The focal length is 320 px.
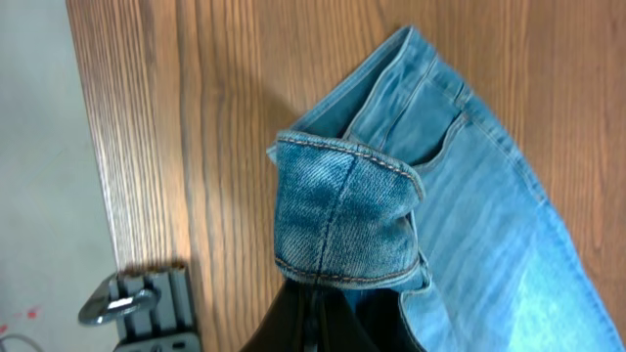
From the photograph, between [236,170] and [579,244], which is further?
[579,244]

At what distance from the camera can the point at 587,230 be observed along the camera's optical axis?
39.6 cm

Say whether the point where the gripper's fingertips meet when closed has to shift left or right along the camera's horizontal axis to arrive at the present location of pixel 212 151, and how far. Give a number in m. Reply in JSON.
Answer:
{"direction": "left", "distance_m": 0.089}

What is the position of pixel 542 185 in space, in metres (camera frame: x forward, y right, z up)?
(0.372, 0.270, -0.010)

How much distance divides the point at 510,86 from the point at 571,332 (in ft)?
1.083

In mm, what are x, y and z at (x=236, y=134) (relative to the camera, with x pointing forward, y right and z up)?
(286, -70, 38)

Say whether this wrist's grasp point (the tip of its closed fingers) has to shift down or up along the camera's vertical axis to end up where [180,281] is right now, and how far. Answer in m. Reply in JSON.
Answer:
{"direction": "down", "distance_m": 0.058}

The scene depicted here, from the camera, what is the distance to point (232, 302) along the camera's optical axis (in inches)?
11.97

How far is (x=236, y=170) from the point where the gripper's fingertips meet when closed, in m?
0.210

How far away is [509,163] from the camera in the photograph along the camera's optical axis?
14.02 inches

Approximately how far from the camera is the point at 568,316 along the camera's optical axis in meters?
0.405

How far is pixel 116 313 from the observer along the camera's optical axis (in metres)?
0.259

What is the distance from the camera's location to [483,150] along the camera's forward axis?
0.346m

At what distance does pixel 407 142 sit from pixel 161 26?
24.7 centimetres

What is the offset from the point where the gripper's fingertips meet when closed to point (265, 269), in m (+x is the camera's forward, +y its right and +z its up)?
(0.212, -0.046, -0.056)

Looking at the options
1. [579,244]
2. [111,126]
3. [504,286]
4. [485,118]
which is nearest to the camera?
[111,126]

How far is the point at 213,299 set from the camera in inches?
11.79

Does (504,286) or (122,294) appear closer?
(122,294)

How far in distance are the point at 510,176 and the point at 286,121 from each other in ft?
0.858

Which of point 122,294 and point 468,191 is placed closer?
point 122,294

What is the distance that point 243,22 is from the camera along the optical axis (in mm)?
276

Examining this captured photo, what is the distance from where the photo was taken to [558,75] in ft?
1.174

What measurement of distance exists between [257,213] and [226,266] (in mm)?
58

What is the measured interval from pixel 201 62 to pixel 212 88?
0.023 metres

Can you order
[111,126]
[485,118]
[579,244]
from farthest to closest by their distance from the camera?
[579,244] → [485,118] → [111,126]

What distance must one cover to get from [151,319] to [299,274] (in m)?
0.245

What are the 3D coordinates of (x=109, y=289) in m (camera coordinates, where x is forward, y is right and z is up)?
(0.265, -0.172, -0.095)
